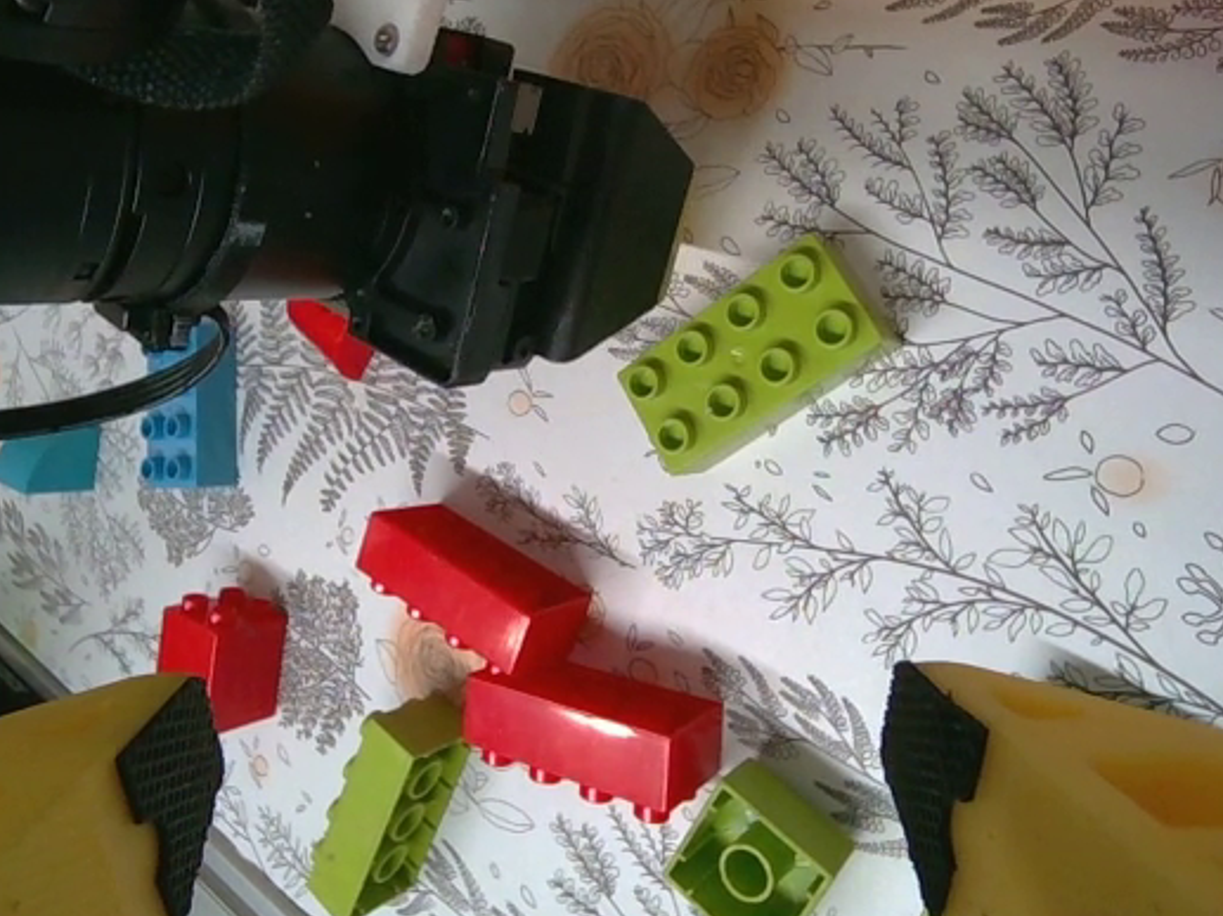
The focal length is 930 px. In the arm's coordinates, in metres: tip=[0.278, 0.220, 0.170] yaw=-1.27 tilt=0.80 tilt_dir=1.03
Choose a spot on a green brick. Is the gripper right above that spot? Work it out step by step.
Green brick: at (758, 356)
Spot straight below the gripper: (911, 566)
Gap right in the image ≈ -0.028 m
Gap up in the image ≈ 0.052 m
Image right, in the arm's axes = (cos(yaw), sin(yaw)) = (cos(-1.27), sin(-1.27)) = (0.296, -0.955)
Image up, in the arm's axes = (-sin(yaw), cos(yaw)) = (0.955, 0.296)
Move = gap right × image right + gap up × image up = -0.028 × (0.296, -0.955) + 0.052 × (0.955, 0.296) = (0.041, 0.042) m
New position = tip + move = (0.278, 0.220) + (0.041, 0.042) = (0.319, 0.262) m
Length of the move = √(0.041² + 0.042²) = 0.059 m
Lined up (within 0.02 m)? 0.059 ≥ 0.02, so no
